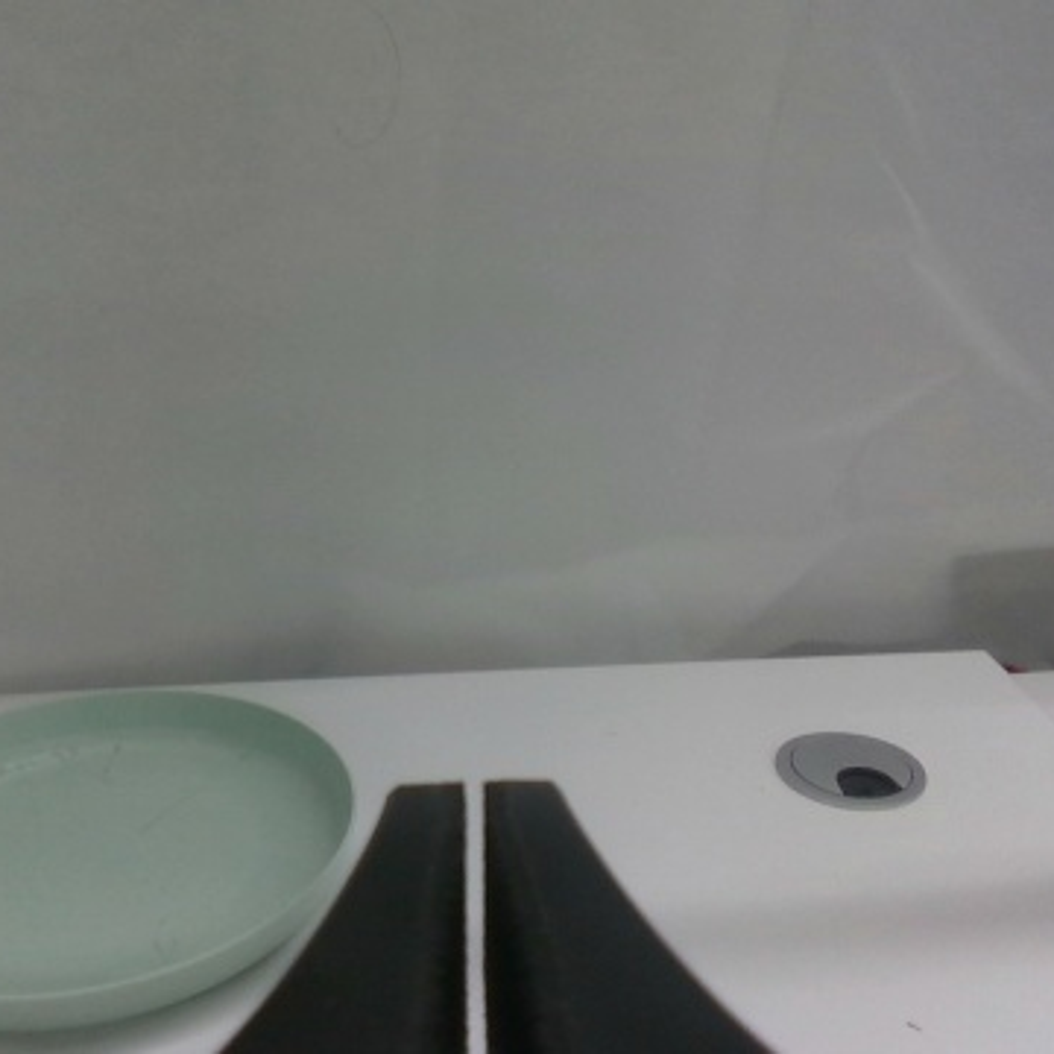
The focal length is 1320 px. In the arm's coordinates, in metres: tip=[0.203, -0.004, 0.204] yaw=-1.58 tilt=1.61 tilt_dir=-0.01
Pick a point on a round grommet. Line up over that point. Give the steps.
Round grommet: pixel (844, 771)
Going straight down, the gripper lands: below the image
Error right in the image ≈ 0.156 m
Error up in the image ≈ 0.364 m
Image right, in the arm's axes = (cos(yaw), sin(yaw)) = (cos(-1.58), sin(-1.58)) = (-0.009, -1.000)
Image up, in the arm's axes = (-sin(yaw), cos(yaw)) = (1.000, -0.009)
Move = error right × image right + error up × image up = 0.156 × (-0.009, -1.000) + 0.364 × (1.000, -0.009) = (0.363, -0.159) m
Target = tip + move = (0.203, -0.004) + (0.363, -0.159) = (0.566, -0.163) m
Distance to move = √(0.363² + (-0.159)²) = 0.396 m
Lined up before the move (within 0.02 m)? 0.396 ≥ 0.02, so no
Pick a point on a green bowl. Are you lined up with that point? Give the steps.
Green bowl: pixel (89, 850)
Going straight down, the gripper lands: below the image
Error right in the image ≈ -0.128 m
Error up in the image ≈ 0.312 m
Image right, in the arm's axes = (cos(yaw), sin(yaw)) = (cos(-1.58), sin(-1.58)) = (-0.009, -1.000)
Image up, in the arm's axes = (-sin(yaw), cos(yaw)) = (1.000, -0.009)
Move = error right × image right + error up × image up = -0.128 × (-0.009, -1.000) + 0.312 × (1.000, -0.009) = (0.313, 0.125) m
Target = tip + move = (0.203, -0.004) + (0.313, 0.125) = (0.516, 0.121) m
Distance to move = √(0.313² + 0.125²) = 0.337 m
Lined up (within 0.02 m)? 0.337 ≥ 0.02, so no
